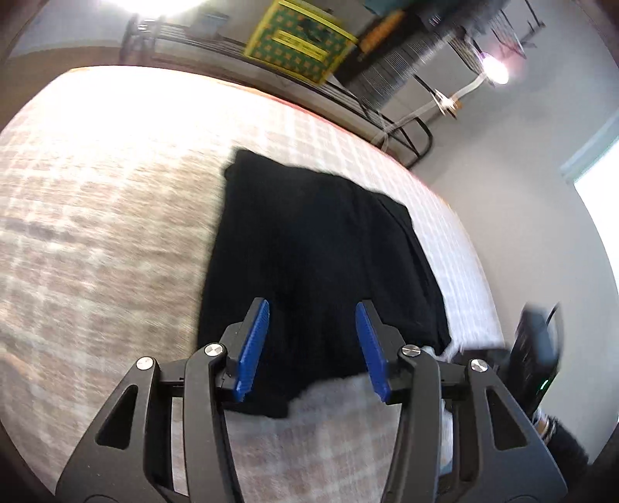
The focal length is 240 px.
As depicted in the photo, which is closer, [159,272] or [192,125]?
[159,272]

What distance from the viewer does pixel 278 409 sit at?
0.147 metres

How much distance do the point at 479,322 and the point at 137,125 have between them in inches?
30.77

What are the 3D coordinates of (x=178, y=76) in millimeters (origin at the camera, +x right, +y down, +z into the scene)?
(-234, -306, 297)

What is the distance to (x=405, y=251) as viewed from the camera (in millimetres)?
272

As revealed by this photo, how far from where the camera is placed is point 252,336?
0.089 metres

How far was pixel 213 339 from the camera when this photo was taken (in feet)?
0.507

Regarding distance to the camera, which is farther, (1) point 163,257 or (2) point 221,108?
(2) point 221,108

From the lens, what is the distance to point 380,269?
0.835ft

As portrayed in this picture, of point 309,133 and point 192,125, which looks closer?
point 192,125

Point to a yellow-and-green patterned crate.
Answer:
(300,39)

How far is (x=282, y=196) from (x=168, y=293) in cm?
13.7

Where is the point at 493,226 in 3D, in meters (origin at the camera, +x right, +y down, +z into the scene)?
(1.051, -0.121, 1.066)

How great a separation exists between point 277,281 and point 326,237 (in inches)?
2.73

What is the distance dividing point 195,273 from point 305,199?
0.418 ft

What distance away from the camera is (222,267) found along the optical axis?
7.04 inches

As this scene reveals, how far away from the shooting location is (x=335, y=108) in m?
1.231

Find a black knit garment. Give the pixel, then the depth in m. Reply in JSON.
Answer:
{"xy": [317, 248], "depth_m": 0.221}

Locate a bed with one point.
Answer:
[97,217]

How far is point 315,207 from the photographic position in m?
0.241
